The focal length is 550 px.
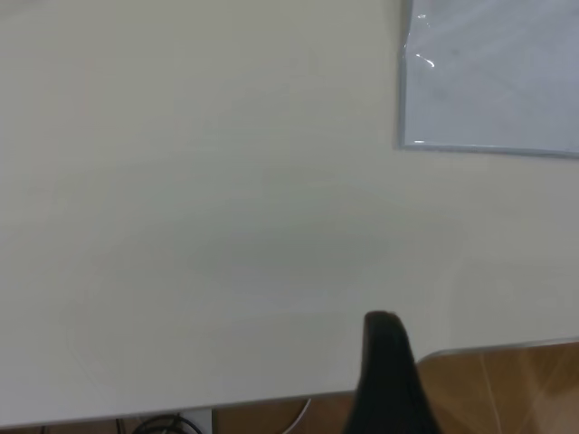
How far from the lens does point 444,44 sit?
59.0 centimetres

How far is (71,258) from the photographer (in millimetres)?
489

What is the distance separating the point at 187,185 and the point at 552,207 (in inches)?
13.27

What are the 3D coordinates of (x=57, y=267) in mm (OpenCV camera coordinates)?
(-207, 38, 485)

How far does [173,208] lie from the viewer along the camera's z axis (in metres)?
0.51

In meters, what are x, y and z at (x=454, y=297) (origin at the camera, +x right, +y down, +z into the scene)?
(0.135, 0.063, 0.474)

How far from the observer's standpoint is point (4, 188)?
0.52 metres

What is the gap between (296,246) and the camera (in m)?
0.49

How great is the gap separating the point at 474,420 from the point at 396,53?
0.92 meters

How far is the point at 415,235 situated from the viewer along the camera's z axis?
0.50 metres

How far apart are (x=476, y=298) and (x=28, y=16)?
0.55m

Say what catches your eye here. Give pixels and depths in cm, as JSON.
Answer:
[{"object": "bag", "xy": [498, 80], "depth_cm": 56.9}]

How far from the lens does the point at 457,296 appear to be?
47.4cm

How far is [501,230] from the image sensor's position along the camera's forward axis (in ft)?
1.65

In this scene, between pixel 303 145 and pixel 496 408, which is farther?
pixel 496 408

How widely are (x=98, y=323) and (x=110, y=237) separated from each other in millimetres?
78

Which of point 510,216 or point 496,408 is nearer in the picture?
point 510,216

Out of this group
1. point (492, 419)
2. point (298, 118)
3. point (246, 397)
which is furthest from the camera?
point (492, 419)
